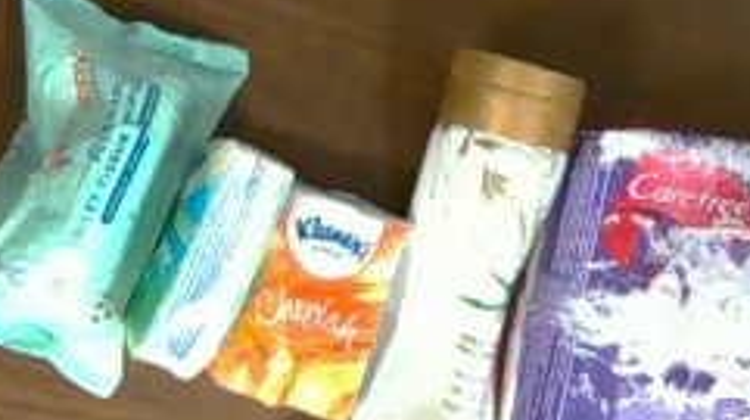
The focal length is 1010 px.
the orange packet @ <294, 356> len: 2.9 inches.
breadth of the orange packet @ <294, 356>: 1.8 inches.
